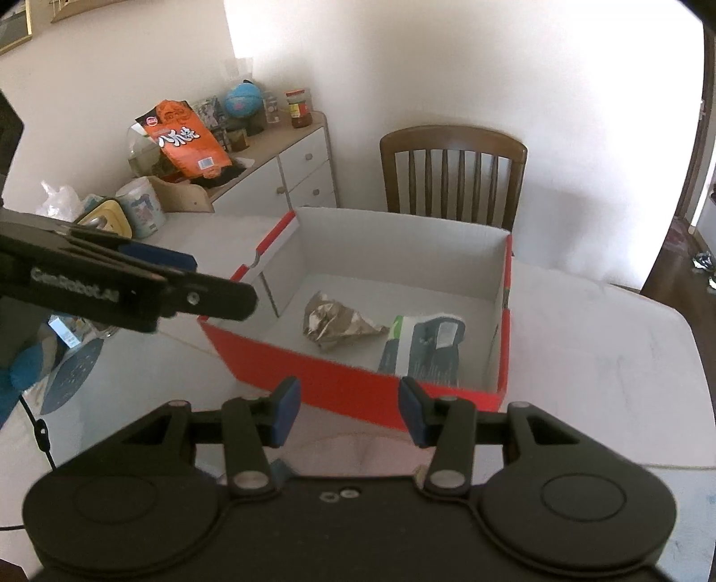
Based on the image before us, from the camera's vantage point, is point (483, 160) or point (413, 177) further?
point (413, 177)

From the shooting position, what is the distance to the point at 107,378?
1.307ft

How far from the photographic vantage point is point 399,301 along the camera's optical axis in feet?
1.421

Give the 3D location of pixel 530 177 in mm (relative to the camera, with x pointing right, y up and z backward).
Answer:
(585, 420, -913)

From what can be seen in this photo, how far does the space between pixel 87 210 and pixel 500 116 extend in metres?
1.121

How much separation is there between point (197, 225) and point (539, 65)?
1.012 meters

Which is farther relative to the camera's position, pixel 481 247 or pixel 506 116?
pixel 506 116

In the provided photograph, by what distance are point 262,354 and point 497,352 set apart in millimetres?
206

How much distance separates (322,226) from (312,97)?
0.873 metres

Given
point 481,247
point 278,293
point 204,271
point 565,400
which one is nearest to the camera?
point 565,400

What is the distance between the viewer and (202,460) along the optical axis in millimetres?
305

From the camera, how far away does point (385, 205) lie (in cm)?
124.2

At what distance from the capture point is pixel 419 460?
0.287m

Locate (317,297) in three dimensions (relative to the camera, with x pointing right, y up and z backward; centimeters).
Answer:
(-4.1, 1.2, -42.4)

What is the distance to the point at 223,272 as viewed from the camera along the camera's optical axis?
530 millimetres

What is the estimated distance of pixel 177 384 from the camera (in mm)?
380

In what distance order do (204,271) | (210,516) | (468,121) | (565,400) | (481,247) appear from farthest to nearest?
(468,121), (204,271), (481,247), (565,400), (210,516)

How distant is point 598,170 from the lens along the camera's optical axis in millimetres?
770

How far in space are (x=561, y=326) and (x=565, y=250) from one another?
34.07 inches

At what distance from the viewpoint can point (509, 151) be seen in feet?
2.722

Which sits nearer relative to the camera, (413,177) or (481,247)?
(481,247)

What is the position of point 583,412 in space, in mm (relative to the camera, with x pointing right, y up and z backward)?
(254, -115, -284)

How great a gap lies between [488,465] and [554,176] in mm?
980
